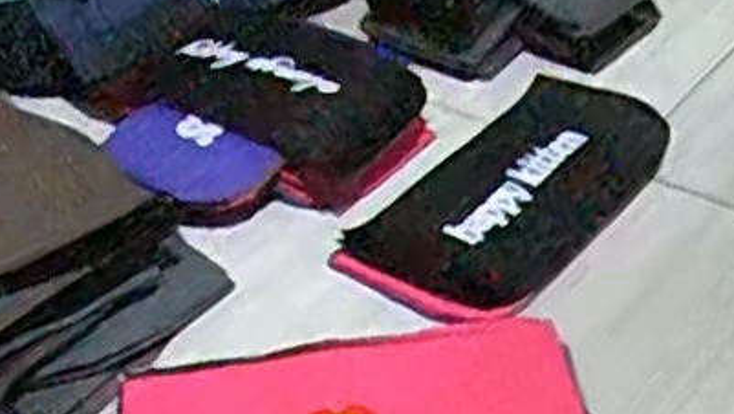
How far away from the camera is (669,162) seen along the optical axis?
3.277 feet

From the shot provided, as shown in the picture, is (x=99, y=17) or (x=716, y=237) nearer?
(x=716, y=237)

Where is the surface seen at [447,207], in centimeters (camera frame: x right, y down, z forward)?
(6.8, 0.1, 96.4)

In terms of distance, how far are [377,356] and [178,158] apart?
31.0 centimetres

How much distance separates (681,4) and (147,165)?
600 millimetres

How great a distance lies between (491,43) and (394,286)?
372 mm

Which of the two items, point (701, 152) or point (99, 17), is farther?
point (99, 17)

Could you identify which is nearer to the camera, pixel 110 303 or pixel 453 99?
pixel 110 303

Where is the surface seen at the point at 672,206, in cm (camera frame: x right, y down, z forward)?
(25.2, -0.1, 95.3)

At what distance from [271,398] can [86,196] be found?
13.67 inches

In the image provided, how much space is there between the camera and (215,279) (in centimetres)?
89.6

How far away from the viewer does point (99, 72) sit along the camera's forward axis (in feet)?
4.023

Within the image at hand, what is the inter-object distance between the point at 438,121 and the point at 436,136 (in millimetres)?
18

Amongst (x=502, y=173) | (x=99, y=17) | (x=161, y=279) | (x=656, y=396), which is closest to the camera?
(x=656, y=396)

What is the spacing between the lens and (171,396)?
29.69 inches

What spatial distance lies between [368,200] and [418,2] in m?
0.319

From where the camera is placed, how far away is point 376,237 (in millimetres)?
954

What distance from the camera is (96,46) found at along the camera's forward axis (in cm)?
121.2

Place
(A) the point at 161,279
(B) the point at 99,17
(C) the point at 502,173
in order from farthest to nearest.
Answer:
1. (B) the point at 99,17
2. (C) the point at 502,173
3. (A) the point at 161,279

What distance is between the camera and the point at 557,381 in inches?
29.56

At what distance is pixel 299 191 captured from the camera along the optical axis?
98.1 centimetres

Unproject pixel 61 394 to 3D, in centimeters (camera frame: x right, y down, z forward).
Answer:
(-22.0, 13.5, 81.5)

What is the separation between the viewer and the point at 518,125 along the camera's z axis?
103.7 centimetres
